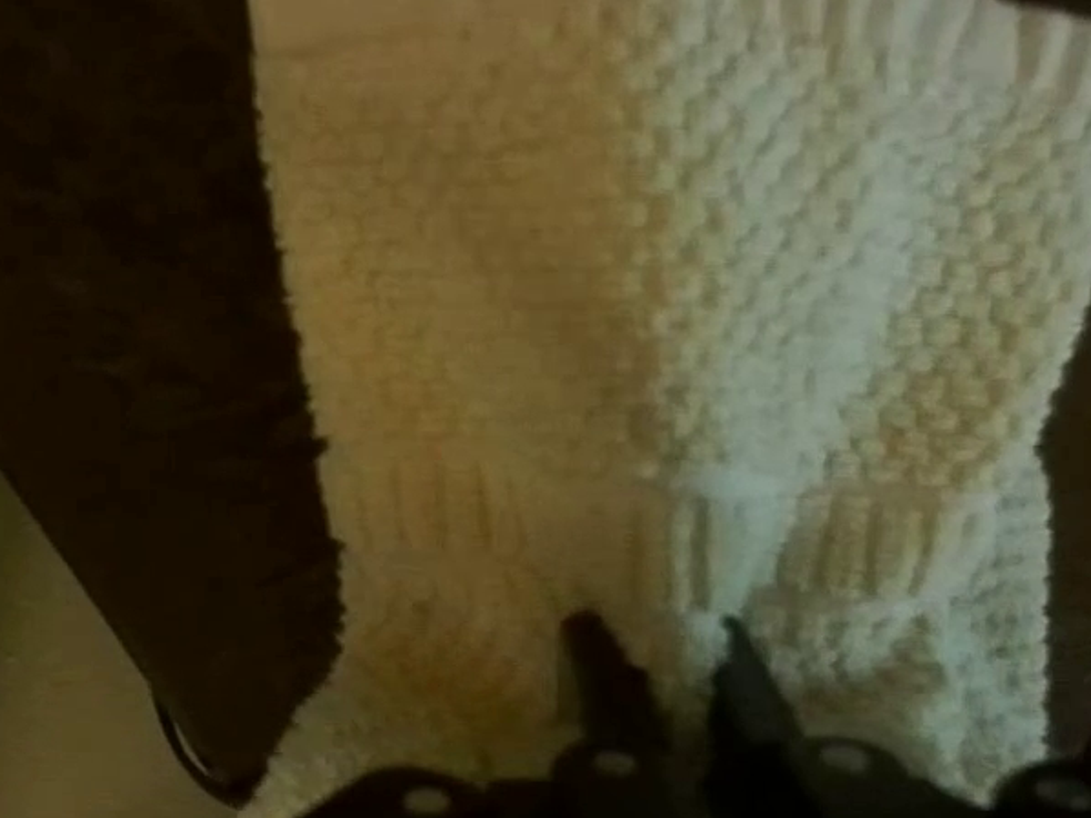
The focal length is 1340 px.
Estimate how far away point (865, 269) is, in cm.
15.5
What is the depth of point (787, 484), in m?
0.16
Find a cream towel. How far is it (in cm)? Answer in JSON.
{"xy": [705, 241], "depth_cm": 14.8}
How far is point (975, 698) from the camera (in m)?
0.17
